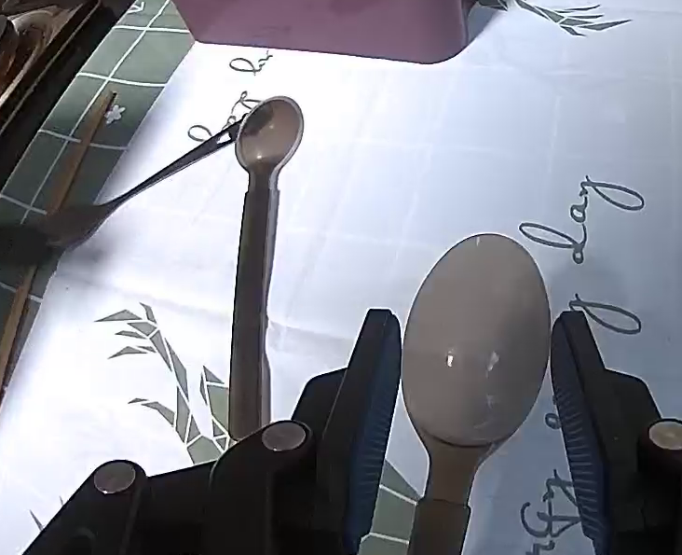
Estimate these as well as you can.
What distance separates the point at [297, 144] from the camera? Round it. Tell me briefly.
Estimated at 26cm.

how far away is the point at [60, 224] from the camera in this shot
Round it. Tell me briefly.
Around 28cm.

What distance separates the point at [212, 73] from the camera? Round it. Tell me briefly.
31cm or so.

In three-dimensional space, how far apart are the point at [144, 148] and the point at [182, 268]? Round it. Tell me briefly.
Approximately 9cm.

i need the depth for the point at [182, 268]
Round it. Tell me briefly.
About 24cm.

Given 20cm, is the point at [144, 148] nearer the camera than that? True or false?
false

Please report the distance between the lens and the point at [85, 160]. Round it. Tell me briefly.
Roughly 30cm.

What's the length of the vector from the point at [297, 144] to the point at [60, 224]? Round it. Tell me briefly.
Estimated: 14cm.

